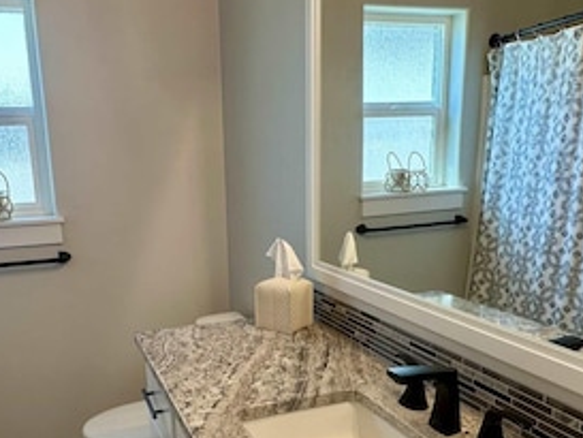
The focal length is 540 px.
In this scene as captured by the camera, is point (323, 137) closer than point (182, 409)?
No

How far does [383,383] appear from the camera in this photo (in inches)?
50.5

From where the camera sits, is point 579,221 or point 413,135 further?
point 413,135

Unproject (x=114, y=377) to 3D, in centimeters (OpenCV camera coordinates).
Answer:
(-84, 75, 237)

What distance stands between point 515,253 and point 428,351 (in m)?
0.31

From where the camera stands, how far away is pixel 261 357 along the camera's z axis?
146cm

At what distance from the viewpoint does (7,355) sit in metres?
2.17

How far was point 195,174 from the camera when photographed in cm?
245

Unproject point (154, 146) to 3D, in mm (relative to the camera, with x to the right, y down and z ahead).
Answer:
(-609, -299, 2353)

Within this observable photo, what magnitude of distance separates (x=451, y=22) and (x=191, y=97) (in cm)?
138

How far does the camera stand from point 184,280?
249 cm

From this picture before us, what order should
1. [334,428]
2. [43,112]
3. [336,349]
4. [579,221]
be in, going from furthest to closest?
[43,112]
[336,349]
[334,428]
[579,221]

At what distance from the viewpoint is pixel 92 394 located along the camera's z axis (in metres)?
2.34

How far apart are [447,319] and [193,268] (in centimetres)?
153

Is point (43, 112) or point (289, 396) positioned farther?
point (43, 112)

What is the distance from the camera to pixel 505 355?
1047 millimetres

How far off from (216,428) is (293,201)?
0.94 meters

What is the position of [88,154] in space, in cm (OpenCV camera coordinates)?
(-86, -26, 223)

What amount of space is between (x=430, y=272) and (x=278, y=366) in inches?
17.7

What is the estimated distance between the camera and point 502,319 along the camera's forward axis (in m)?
1.10

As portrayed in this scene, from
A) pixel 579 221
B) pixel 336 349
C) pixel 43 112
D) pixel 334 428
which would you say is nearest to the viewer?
pixel 579 221

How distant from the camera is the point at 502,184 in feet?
3.87

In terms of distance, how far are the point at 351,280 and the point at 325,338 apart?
0.20 m
